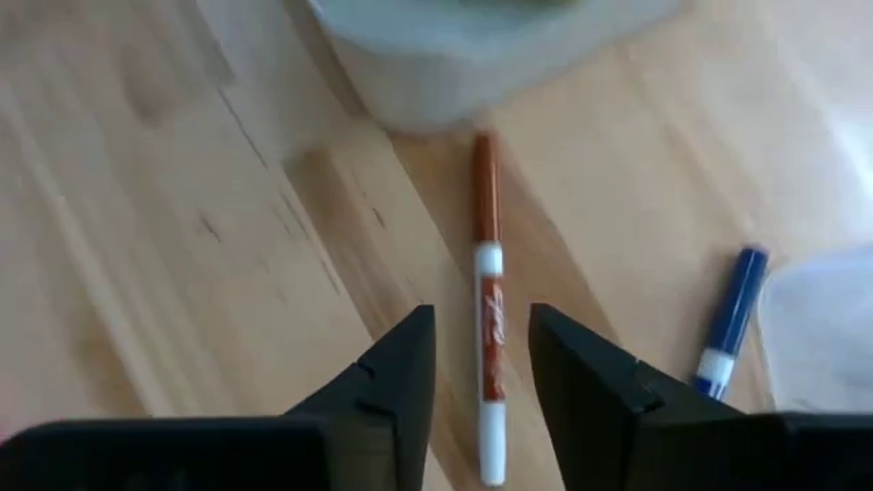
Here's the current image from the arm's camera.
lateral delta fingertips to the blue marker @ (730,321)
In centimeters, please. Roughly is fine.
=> 10 cm to the right
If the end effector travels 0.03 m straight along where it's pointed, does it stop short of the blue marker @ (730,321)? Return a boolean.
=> true
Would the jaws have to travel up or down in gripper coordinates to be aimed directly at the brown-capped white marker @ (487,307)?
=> down
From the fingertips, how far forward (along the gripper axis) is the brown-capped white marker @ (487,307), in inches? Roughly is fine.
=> roughly 2 in
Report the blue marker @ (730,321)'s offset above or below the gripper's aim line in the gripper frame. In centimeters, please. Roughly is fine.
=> 3 cm down
